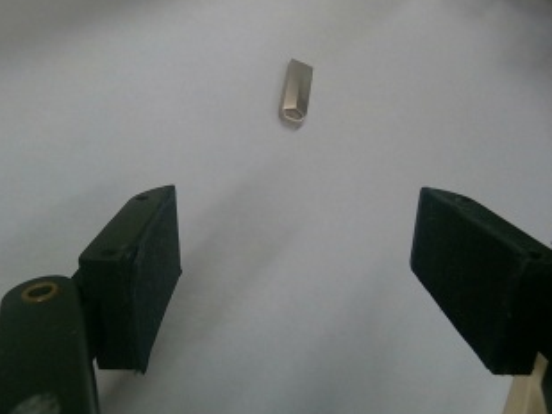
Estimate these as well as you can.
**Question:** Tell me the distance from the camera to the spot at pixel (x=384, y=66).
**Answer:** 22.3 cm

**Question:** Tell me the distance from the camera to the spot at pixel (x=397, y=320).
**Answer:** 15.7 cm

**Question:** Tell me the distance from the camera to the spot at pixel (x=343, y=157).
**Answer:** 18.2 cm

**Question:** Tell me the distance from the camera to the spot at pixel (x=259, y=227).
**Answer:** 15.1 cm

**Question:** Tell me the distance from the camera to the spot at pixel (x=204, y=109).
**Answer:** 16.5 cm

